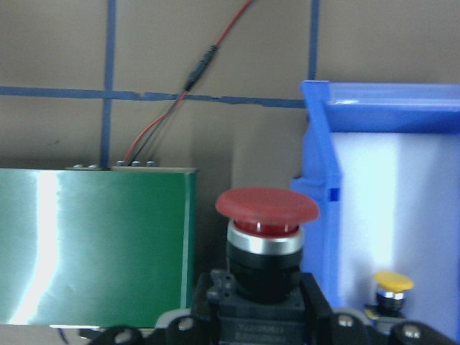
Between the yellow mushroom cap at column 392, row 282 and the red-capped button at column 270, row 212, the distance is 11 in.
